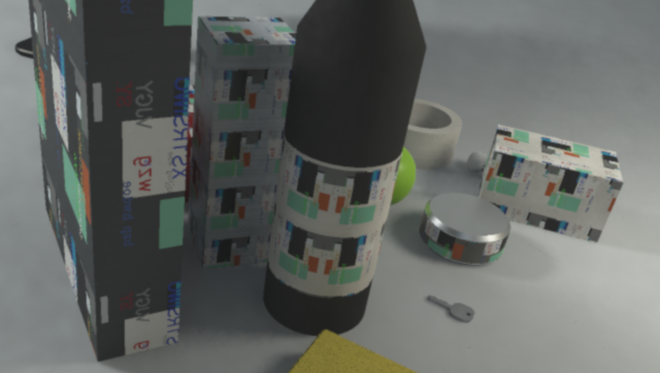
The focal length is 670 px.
How far is the bulb at (476, 161) from where the picture was taken, in inches? Return JSON.
Answer: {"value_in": 32.0}
Distance of the spot at (326, 276) from the lens, in inches? Return JSON.
Answer: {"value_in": 19.8}
Which is the more distant of the spot at (329, 242) and the key at (455, 309)? Return JSON.
Answer: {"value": "key at (455, 309)"}
how far away is the can at (464, 229) from the camera in this shot
(in inches) Return JSON.
Answer: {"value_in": 25.2}
i need the depth for the spot at (553, 105)
(in inches) Return JSON.
Answer: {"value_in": 41.9}
